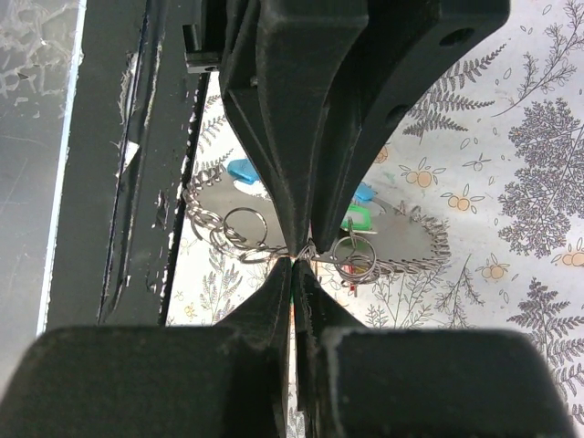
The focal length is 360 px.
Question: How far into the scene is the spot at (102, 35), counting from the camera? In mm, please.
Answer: Approx. 320 millimeters.

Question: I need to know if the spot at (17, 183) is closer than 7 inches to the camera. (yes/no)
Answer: No.

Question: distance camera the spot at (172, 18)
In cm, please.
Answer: Approx. 31.1 centimeters.

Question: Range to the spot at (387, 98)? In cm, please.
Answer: Approx. 10.5 centimeters.

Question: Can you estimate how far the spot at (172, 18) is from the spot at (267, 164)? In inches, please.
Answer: Approx. 9.5 inches.

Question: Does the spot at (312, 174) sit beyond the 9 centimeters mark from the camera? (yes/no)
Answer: Yes.

